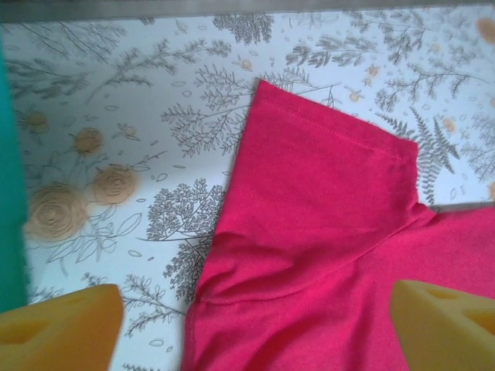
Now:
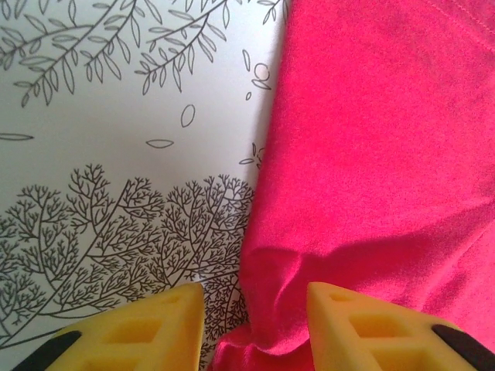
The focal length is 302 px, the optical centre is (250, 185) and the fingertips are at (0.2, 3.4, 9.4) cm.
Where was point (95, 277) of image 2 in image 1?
[198, 221]
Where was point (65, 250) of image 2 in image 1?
[189, 208]
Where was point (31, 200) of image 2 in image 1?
[181, 188]
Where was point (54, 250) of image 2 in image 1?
[185, 207]
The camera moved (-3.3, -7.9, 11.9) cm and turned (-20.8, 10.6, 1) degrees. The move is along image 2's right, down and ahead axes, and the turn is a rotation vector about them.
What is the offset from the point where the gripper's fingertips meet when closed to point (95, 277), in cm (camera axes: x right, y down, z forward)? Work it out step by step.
Match in image 1: (198, 221)
Lens distortion: small
Without the rotation = (198, 221) rotated by (20.8, -10.6, -1) degrees = (135, 110)
Parallax in y = 110 − 277 = -167 px
Pixels from centre = 110 − 185 = -75 px
Depth = (focal length × move down − pixels from centre × move ahead) ÷ parallax = (302 × (-7.9) − (-75) × 11.9) ÷ (-167) = (-2385.8 − (-892.5)) ÷ (-167) = -1493.3 ÷ (-167) = 8.9 cm
Right of the camera = (x − centre x) × depth ÷ focal length = (95 − 250) × 8.9 ÷ 302 = -4.6 cm
Down from the camera = (y − centre y) × depth ÷ focal length = (277 − 185) × 8.9 ÷ 302 = 2.7 cm
From the fingertips = (right, down, depth) − fingertips = (-4.6, 2.7, 8.9) − (0.2, 3.4, 9.4) = (-4.8, -0.7, -0.5) cm
Between the fingers? maybe
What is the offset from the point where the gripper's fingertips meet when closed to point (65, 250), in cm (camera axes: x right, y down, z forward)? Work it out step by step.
Match in image 1: (189, 208)
Lens distortion: small
Without the rotation = (189, 208) rotated by (20.8, -10.6, -1) degrees = (123, 95)
Parallax in y = 95 − 250 = -155 px
Pixels from centre = 95 − 185 = -90 px
Depth = (focal length × move down − pixels from centre × move ahead) ÷ parallax = (302 × (-7.9) − (-90) × 11.9) ÷ (-155) = (-2385.8 − (-1071)) ÷ (-155) = -1314.8 ÷ (-155) = 8.5 cm
Right of the camera = (x − centre x) × depth ÷ focal length = (65 − 250) × 8.5 ÷ 302 = -5.2 cm
Down from the camera = (y − centre y) × depth ÷ focal length = (250 − 185) × 8.5 ÷ 302 = 1.8 cm
From the fingertips = (right, down, depth) − fingertips = (-5.2, 1.8, 8.5) − (0.2, 3.4, 9.4) = (-5.4, -1.6, -0.9) cm
Between the fingers? no
